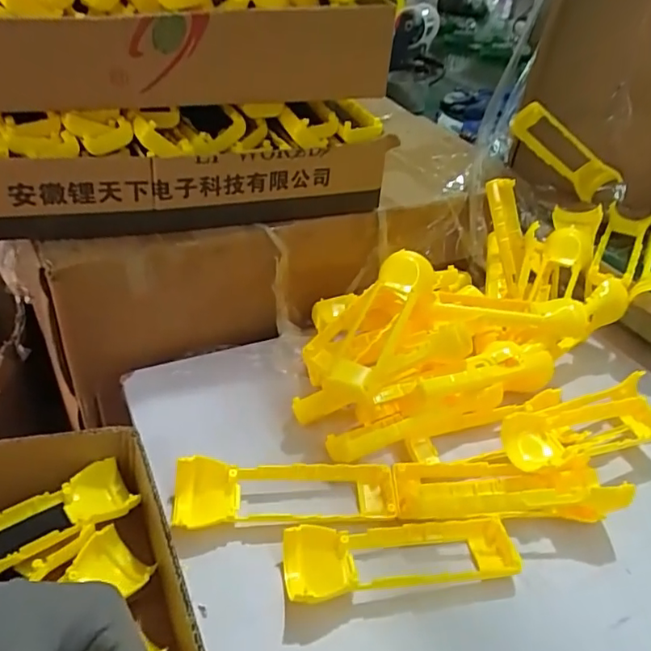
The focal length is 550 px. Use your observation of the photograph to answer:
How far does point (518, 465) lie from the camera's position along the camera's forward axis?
432 millimetres

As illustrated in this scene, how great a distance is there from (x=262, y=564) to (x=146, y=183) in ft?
1.023

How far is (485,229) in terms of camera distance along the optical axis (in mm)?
644

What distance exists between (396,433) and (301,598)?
0.492 ft

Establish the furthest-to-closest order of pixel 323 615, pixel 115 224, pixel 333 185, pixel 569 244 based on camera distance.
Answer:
pixel 569 244, pixel 333 185, pixel 115 224, pixel 323 615

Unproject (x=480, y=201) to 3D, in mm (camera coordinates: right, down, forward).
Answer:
(182, -146, 643)

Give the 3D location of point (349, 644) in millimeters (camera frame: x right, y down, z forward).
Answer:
(15, 202, 346)

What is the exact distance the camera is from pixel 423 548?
0.401 m

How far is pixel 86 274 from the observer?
455 mm

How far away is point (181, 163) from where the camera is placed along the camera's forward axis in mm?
460

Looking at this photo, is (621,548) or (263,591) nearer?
(263,591)

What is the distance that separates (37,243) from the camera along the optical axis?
1.490 ft

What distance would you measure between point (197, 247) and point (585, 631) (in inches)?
16.44

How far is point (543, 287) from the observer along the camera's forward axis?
610 millimetres

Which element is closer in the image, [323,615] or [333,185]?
[323,615]

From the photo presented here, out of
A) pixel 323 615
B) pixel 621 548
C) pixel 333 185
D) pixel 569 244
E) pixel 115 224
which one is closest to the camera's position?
pixel 323 615

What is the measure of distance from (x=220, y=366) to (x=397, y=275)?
19.2 centimetres

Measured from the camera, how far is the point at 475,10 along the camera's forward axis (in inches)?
78.30

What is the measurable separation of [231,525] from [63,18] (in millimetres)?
387

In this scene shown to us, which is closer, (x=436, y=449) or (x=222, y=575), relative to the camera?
(x=222, y=575)

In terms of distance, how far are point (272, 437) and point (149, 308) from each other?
16.1 cm

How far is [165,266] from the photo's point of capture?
48.2 centimetres

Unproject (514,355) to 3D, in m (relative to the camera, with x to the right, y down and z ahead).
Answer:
(0.177, 0.028, 0.512)
